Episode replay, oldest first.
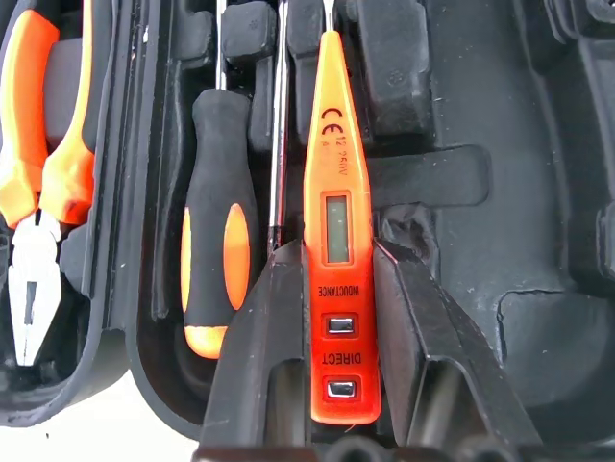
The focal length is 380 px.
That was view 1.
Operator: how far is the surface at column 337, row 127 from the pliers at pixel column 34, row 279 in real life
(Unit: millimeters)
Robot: 109 mm
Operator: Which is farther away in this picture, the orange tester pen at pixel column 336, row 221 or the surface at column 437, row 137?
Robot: The surface at column 437, row 137
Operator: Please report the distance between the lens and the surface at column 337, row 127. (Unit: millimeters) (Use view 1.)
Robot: 97 mm
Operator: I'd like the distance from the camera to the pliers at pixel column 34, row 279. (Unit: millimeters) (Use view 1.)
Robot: 123 mm
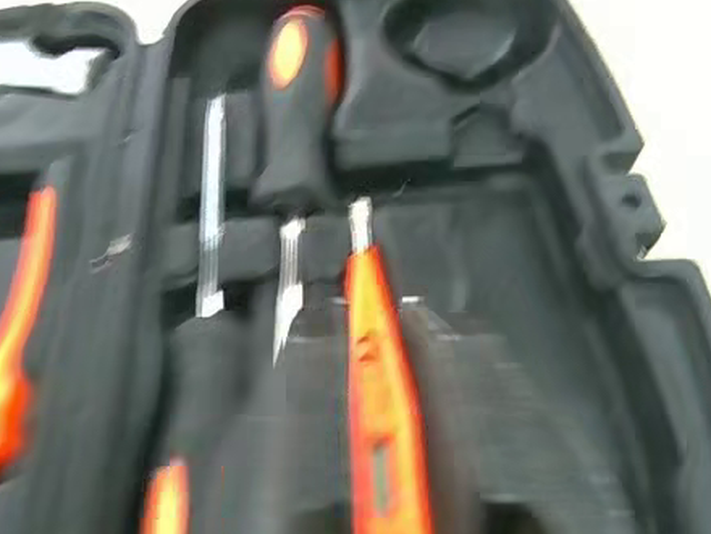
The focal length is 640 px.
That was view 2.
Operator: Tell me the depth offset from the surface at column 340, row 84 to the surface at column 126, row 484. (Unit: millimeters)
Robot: -70 mm
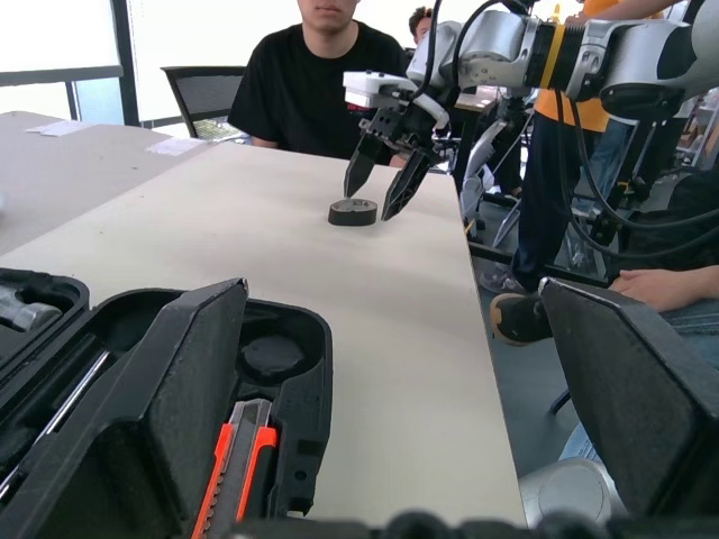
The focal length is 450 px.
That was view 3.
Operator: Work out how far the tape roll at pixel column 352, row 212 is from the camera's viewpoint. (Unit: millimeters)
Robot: 484 mm
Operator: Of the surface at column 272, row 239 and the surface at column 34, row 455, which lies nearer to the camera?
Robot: The surface at column 34, row 455
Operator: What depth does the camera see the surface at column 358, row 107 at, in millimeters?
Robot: 429 mm
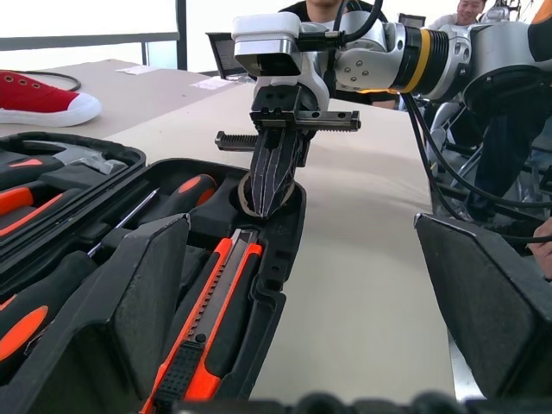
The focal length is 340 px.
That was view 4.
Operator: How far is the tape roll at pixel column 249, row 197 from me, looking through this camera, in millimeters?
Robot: 261 mm
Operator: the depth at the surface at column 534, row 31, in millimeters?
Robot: 269 mm
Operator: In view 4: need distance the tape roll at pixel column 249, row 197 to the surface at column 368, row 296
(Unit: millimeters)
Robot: 111 mm
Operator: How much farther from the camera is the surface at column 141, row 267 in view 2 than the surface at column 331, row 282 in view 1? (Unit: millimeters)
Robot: 81 mm
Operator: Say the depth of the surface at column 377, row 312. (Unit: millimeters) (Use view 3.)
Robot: 345 mm
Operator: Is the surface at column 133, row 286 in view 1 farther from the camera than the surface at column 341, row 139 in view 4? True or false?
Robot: False
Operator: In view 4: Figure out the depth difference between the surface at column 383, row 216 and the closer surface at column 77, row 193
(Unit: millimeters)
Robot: 67 mm
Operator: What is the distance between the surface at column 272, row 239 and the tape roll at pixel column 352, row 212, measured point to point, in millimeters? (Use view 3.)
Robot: 95 mm
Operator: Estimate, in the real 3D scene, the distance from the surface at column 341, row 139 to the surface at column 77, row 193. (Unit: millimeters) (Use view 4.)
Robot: 357 mm
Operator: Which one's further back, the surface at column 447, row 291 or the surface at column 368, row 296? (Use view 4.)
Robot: The surface at column 368, row 296
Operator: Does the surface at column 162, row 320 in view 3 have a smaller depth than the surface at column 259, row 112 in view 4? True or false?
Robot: True
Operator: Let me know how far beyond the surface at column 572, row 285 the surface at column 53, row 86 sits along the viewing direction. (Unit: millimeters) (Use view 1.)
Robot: 38 mm
